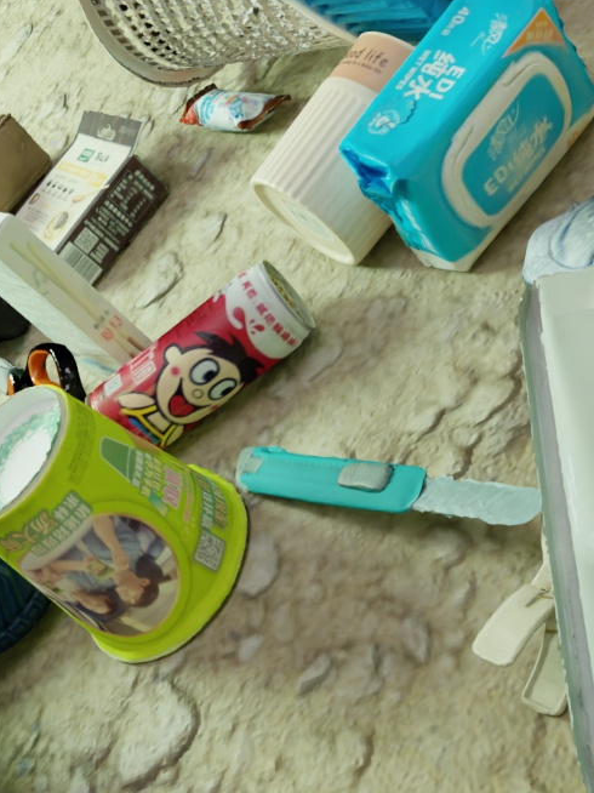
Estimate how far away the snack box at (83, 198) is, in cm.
86.4
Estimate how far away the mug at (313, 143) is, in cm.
64.8
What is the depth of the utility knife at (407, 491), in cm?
51.1
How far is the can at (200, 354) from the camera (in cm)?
63.9
